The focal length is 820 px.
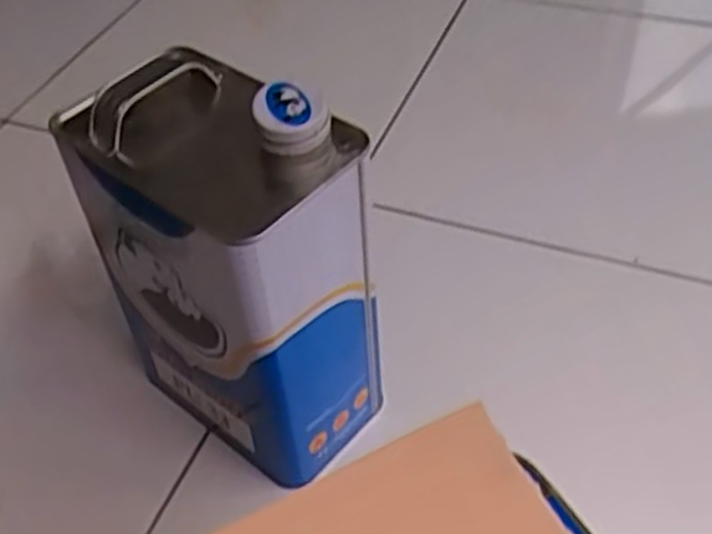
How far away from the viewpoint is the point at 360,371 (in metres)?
0.533

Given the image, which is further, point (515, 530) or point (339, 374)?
point (339, 374)

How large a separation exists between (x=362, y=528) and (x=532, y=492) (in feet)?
0.195

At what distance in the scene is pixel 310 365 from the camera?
1.699 ft

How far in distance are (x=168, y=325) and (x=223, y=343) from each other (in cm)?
6.2

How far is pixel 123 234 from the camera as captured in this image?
46.4cm

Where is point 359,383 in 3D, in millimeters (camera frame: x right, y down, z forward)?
(2, 76, 538)

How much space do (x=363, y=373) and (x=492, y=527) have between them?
0.856 ft

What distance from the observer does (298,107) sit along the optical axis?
0.407 meters

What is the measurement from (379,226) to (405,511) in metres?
0.474

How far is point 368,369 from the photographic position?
0.535 m

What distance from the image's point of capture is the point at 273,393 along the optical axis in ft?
1.718

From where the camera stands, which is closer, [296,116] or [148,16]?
[296,116]

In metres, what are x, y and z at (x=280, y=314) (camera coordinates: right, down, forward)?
(-0.040, 0.025, 0.436)

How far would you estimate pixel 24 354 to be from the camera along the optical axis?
634 mm

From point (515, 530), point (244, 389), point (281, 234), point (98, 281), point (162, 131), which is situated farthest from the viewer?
point (98, 281)

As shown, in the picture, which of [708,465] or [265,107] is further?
[708,465]

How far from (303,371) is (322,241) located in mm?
119

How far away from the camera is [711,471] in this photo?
55.9 cm

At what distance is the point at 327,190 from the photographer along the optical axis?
0.415 meters

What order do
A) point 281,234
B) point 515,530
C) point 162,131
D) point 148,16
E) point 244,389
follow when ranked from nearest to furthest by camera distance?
point 515,530 < point 281,234 < point 162,131 < point 244,389 < point 148,16

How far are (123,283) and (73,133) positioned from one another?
10.8 cm

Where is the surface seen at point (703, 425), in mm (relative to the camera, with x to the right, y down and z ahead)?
(241, 110, 579)
